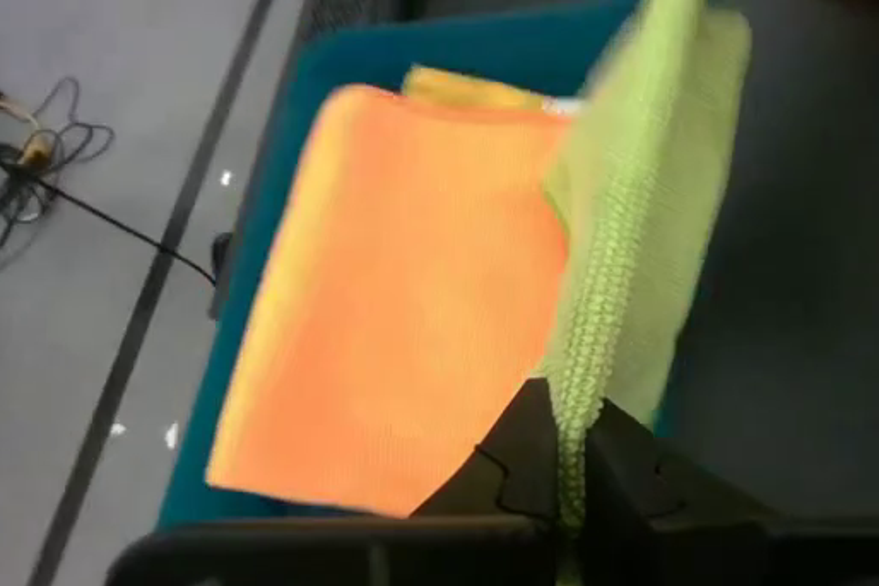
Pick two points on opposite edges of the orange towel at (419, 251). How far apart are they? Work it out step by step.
Actual size: about 17.7 cm
Endpoints: (349, 506), (459, 110)
Apparent size = sqrt((459 - 349)^2 + (506 - 110)^2) = 411 px
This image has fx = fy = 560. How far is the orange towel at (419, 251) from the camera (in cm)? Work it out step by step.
Distance = focal length * actual size / apparent size = 560 * 17.7 / 411 = 24.1 cm
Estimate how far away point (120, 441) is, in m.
1.412
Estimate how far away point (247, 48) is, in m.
1.762
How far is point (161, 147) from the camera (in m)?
1.723
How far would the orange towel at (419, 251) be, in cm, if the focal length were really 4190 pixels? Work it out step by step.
Distance = focal length * actual size / apparent size = 4190 * 17.7 / 411 = 180.4 cm
